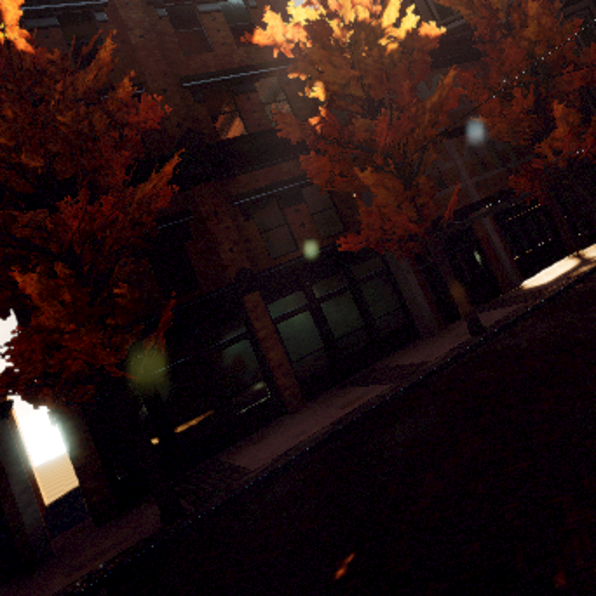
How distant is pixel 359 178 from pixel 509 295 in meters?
7.40

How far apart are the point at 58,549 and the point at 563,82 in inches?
732

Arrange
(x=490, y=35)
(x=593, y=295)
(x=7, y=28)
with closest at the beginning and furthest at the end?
(x=7, y=28) < (x=593, y=295) < (x=490, y=35)

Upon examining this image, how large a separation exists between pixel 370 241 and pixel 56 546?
9.92 meters

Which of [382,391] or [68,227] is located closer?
[68,227]

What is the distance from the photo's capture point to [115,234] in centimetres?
1116

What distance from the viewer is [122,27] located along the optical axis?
16515 millimetres

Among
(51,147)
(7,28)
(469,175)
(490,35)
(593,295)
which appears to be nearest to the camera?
(7,28)

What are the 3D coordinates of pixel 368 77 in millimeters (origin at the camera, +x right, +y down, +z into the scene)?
(1753, -5525, 13149)

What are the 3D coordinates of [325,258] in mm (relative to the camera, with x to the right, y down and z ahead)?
(898, -1291, 17351)

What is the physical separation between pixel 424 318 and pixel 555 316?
515cm

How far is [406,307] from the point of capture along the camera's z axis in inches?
719

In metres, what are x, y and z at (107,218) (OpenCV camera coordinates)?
(-3.15, -1.42, 9.90)

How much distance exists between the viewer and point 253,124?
17.6 meters

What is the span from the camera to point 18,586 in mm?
12831

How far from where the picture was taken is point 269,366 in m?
16.4

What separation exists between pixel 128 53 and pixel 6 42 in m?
7.01

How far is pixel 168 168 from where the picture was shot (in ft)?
38.0

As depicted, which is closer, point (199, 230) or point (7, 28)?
point (7, 28)

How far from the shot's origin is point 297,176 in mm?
17552

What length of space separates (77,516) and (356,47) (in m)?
15.3

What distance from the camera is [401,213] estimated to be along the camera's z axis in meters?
13.3

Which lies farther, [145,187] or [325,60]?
[325,60]
